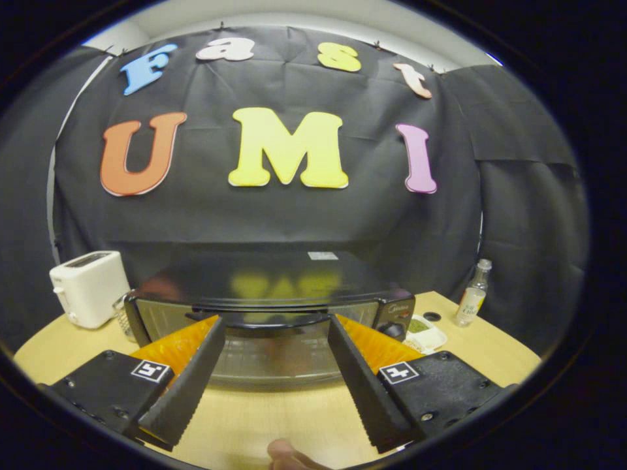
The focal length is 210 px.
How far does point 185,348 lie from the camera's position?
0.082m

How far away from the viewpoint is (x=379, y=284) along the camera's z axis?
0.243m

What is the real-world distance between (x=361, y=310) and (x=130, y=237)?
0.610 m

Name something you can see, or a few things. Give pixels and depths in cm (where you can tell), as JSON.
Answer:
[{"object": "bench", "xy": [249, 423]}, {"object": "white toaster", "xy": [87, 288]}, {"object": "small bottle", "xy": [472, 293]}, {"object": "dark handle bar", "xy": [276, 322], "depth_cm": 15.9}]

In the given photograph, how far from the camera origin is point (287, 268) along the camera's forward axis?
29.7 centimetres

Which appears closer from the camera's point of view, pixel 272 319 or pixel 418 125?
pixel 272 319

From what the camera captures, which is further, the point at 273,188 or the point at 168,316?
the point at 273,188

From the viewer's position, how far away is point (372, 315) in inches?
8.06

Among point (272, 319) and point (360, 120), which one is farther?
point (360, 120)

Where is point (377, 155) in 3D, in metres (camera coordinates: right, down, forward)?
(0.217, -0.296, 0.619)

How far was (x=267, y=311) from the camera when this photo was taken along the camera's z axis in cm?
17.7

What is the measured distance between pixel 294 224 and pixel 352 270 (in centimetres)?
30.4

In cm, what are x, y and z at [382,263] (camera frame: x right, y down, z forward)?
(22.9, 10.5, 66.2)

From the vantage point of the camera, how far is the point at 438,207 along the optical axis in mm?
695

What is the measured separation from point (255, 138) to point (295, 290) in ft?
1.665

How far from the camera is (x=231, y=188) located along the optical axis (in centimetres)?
51.3

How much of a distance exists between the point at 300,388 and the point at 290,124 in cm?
71.4

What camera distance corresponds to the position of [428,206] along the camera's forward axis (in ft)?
2.236
